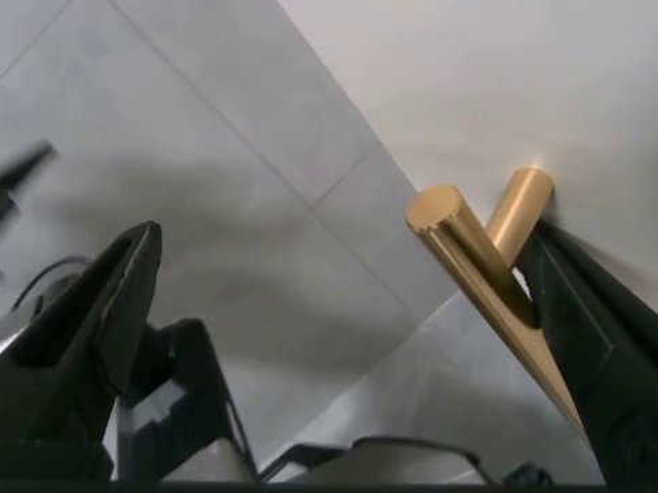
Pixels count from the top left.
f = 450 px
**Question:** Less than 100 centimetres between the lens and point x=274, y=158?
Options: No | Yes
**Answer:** Yes

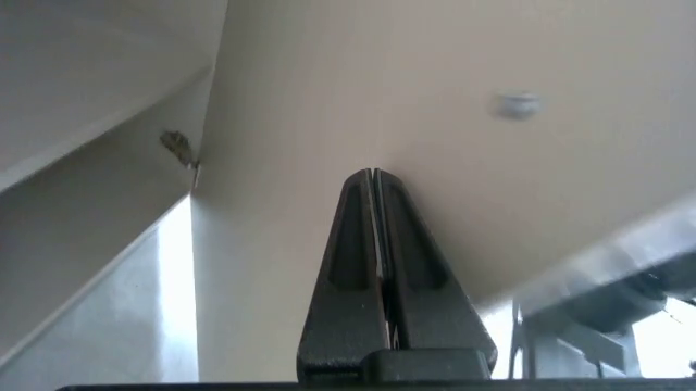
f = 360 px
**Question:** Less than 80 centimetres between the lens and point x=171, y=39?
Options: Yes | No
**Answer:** Yes

